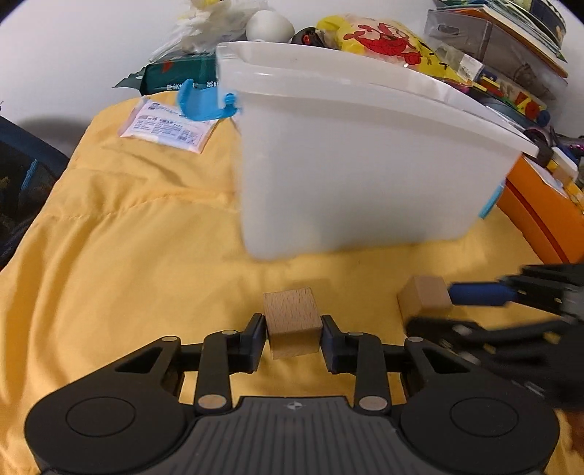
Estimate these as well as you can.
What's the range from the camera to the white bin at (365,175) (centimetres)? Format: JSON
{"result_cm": 16.1}

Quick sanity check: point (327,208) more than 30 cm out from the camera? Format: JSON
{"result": false}

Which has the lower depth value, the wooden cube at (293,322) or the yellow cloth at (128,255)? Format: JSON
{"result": "wooden cube"}

